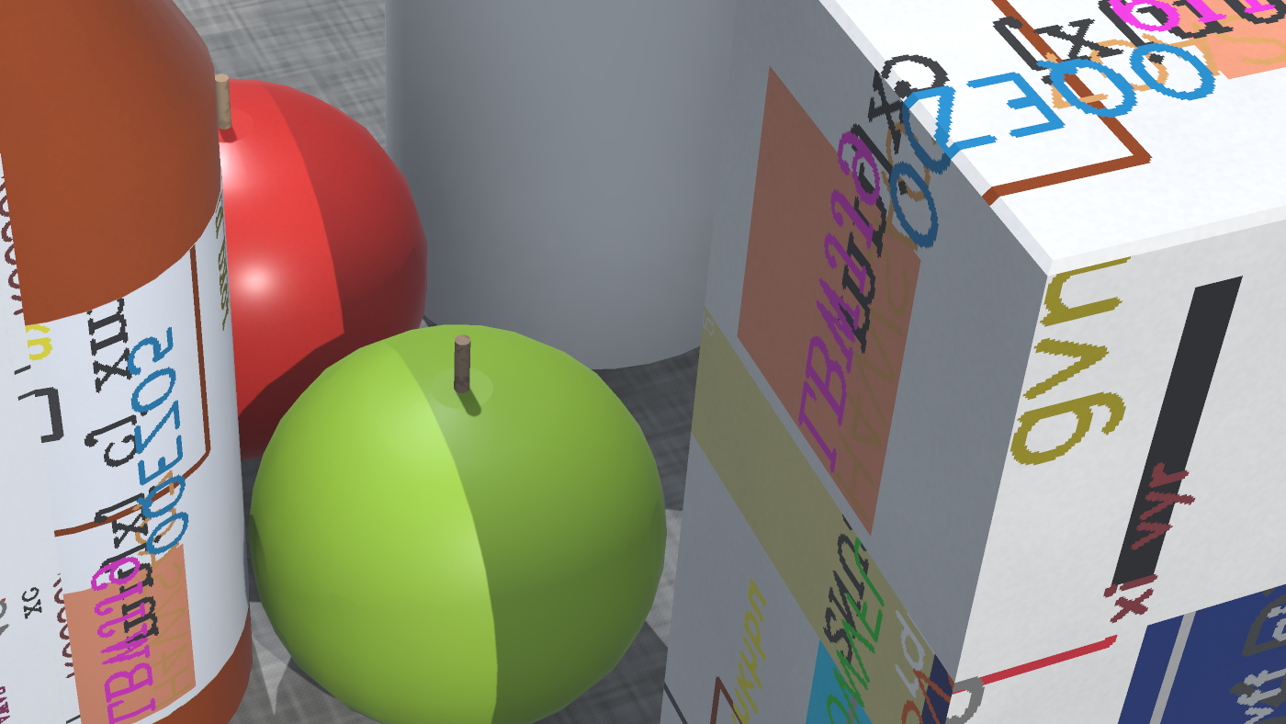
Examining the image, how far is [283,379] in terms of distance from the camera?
42.1 centimetres

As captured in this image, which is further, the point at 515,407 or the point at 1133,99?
the point at 515,407

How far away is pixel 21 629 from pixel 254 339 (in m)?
0.129

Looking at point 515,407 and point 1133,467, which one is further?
point 515,407

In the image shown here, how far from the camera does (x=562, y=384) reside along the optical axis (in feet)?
1.278

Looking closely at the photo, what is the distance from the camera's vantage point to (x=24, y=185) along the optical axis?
0.314 meters

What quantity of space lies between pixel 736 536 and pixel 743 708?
2.3 centimetres

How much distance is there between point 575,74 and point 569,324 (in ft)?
0.196

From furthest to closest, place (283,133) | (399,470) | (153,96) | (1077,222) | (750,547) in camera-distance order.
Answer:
(283,133) → (399,470) → (153,96) → (750,547) → (1077,222)

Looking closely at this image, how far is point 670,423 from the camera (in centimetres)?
47.3

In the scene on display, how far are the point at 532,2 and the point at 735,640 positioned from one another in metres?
0.183

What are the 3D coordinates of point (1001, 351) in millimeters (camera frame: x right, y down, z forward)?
(30, -1, 200)

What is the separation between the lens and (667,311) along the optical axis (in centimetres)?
47.9

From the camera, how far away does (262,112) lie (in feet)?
1.412

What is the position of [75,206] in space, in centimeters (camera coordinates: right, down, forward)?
(-7.5, -2.1, 31.8)

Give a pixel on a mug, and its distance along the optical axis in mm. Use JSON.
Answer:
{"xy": [563, 164], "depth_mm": 450}

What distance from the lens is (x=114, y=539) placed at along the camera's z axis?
0.359 m

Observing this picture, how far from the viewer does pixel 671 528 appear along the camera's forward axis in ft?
1.483
